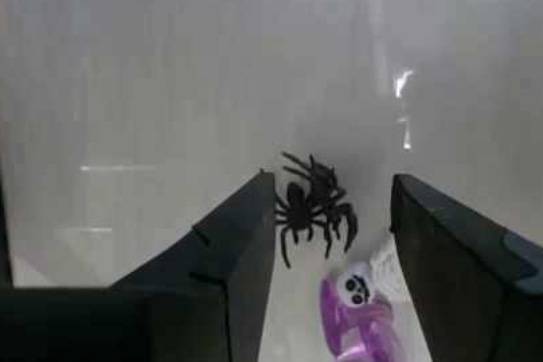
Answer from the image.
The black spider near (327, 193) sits 0.034 meters from the gripper's fingertips.
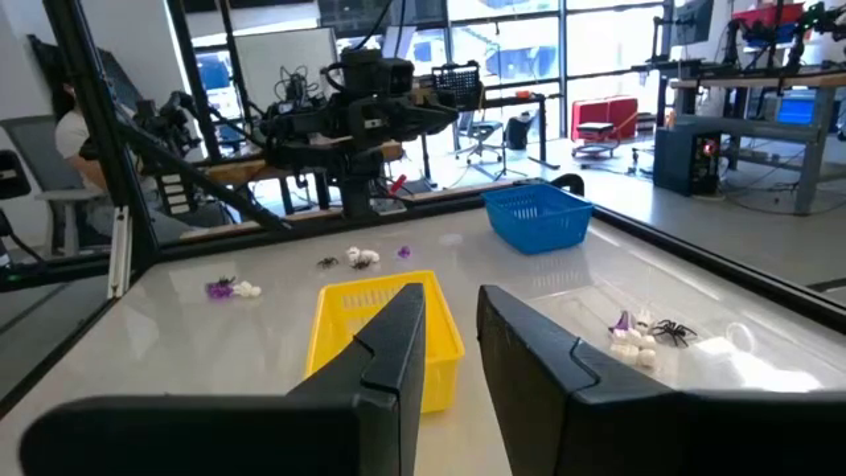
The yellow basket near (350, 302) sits 0.327 meters from the gripper's fingertips.
